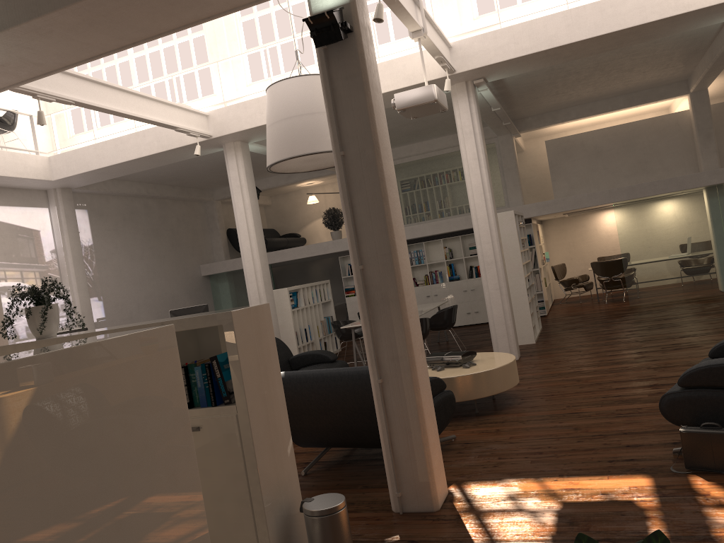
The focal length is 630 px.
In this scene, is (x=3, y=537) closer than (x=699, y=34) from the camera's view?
Yes

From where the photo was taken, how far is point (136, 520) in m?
3.14

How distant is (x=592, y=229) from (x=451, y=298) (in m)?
6.05

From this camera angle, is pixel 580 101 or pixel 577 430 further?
pixel 580 101

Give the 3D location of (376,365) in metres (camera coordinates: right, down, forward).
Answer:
(0.12, 0.77, 5.16)

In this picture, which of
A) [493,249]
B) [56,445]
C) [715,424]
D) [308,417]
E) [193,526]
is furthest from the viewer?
[493,249]

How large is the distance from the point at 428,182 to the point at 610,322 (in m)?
6.73

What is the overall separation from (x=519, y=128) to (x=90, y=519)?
52.2ft

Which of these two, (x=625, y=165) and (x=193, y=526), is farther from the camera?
(x=625, y=165)

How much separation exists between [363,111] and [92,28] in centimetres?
344

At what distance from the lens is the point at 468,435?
23.2 ft

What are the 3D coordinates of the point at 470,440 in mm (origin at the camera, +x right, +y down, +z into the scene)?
(1185, 1849, 6847)

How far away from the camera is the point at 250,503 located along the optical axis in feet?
14.0

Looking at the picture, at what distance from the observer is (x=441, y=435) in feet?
23.8

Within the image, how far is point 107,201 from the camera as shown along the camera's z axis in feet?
53.1

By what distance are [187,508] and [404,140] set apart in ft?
48.3

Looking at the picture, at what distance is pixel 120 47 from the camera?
23.5ft

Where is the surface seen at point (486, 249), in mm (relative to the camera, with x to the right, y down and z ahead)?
(2190, -393, 11068)

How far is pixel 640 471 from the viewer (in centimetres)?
522

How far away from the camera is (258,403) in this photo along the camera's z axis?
4389 millimetres

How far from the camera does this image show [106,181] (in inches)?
620

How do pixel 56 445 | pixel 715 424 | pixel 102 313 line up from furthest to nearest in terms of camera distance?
pixel 102 313 → pixel 715 424 → pixel 56 445

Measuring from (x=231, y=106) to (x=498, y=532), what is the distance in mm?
9483
